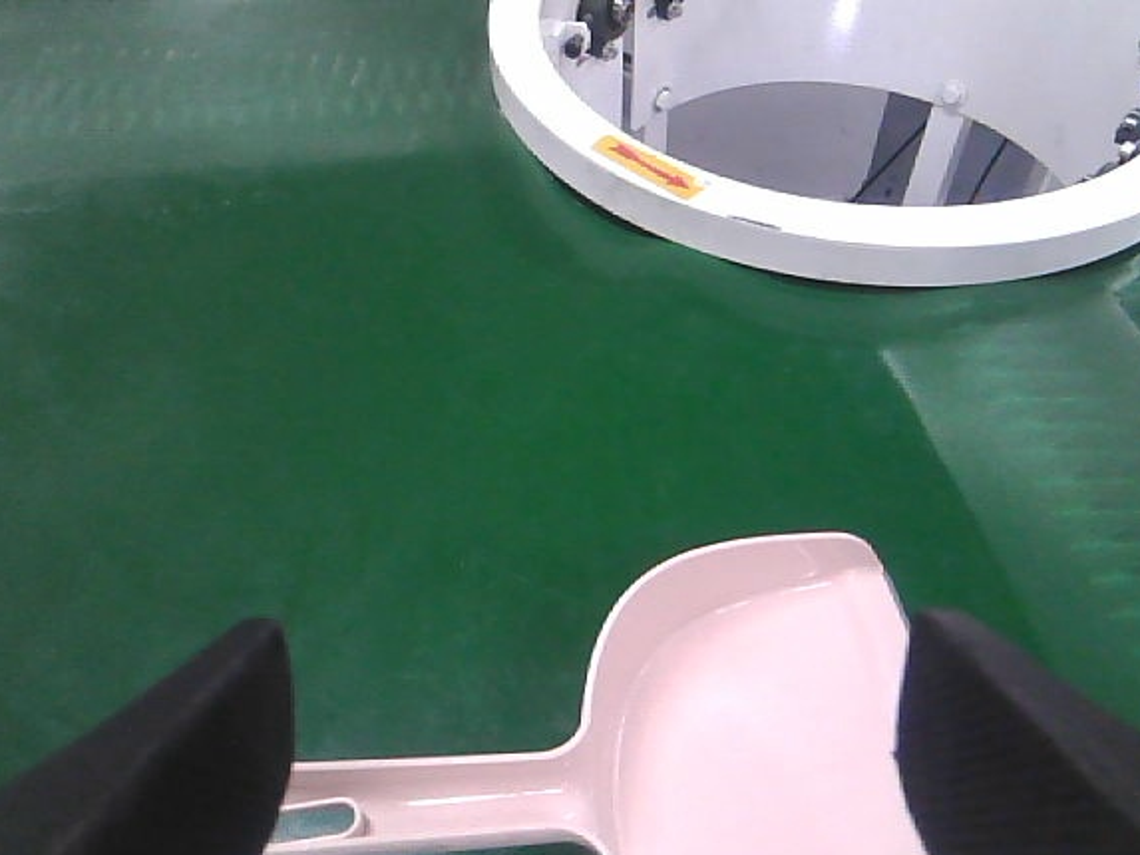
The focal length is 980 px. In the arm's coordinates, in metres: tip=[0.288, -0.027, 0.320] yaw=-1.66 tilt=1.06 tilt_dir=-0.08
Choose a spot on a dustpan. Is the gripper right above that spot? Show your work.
Dustpan: pixel (782, 736)
Going straight down, the gripper lands: below the picture
Gap right in the picture: about 0.080 m
Gap up in the picture: about 0.111 m
Picture right, in the arm's axes = (cos(yaw), sin(yaw)) = (cos(-1.66), sin(-1.66)) = (-0.089, -0.996)
Picture up, in the arm's axes = (-sin(yaw), cos(yaw)) = (0.996, -0.089)
Move = gap right * picture right + gap up * picture up = 0.080 * (-0.089, -0.996) + 0.111 * (0.996, -0.089) = (0.103, -0.090) m
Goal = tip + move = (0.288, -0.027) + (0.103, -0.090) = (0.391, -0.117) m
Length of the move = sqrt(0.103^2 + (-0.090)^2) = 0.137 m
Lined up (within 0.02 m)? 0.137 >= 0.02, so no
